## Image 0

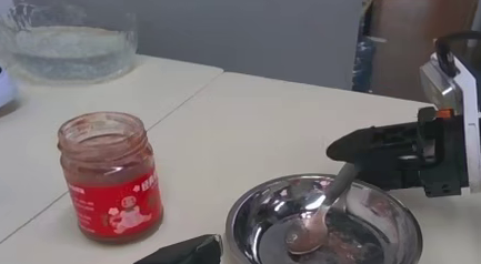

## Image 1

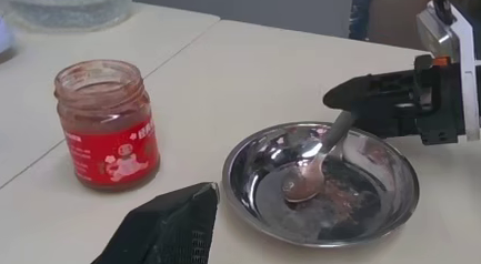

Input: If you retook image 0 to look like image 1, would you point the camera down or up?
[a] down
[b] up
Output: [a]
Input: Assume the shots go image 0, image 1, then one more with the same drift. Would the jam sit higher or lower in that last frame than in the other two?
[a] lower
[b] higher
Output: [b]
